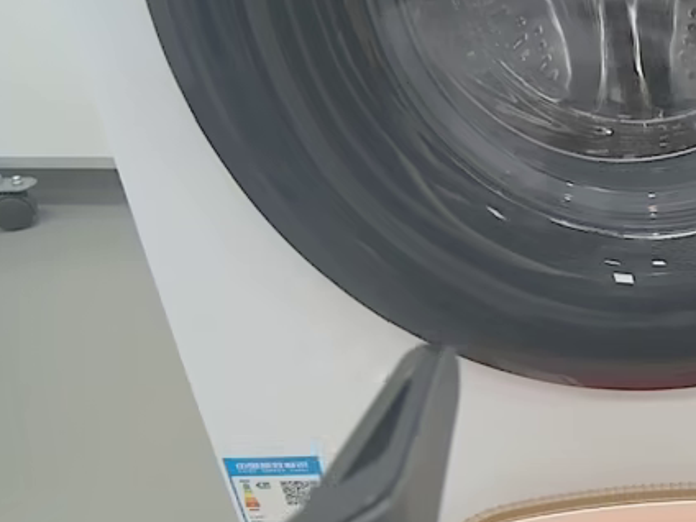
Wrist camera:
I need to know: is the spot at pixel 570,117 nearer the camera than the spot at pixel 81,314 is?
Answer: yes
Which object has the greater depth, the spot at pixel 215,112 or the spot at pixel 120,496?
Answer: the spot at pixel 120,496
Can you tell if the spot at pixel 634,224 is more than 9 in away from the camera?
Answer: yes
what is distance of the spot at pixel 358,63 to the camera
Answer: 17.1 in
